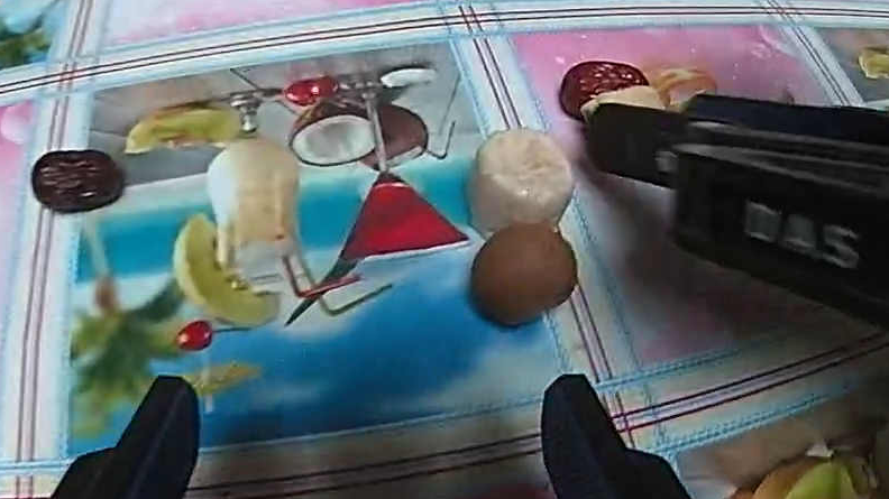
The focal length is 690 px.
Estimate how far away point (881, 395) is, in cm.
15.2
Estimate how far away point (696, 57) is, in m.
0.231
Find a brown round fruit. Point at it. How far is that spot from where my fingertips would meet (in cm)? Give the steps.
Where the fingertips would meet: pixel (364, 397), depth ≈ 13.1 cm
Brown round fruit: pixel (527, 270), depth ≈ 15.6 cm
Ahead = object depth − fingertip depth = 15.6 − 13.1 = 2.5 cm
Right of the fingertips ≈ 3.7 cm
Down from the fingertips ≈ -2.3 cm
Total distance = √(ahead² + right² + down²) = √(2.5² + 3.7² + (-2.3)²) = 5.0 cm
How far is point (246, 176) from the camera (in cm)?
19.9
